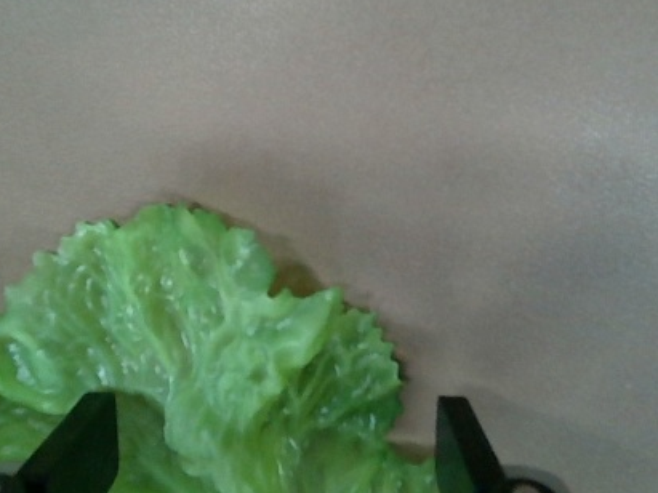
The arm's lateral step to align the jaws with the ruffled green lettuce leaf seen at (x=208, y=365) is 15 millimetres left.
The ruffled green lettuce leaf seen at (x=208, y=365) sits 139 millimetres from the camera.
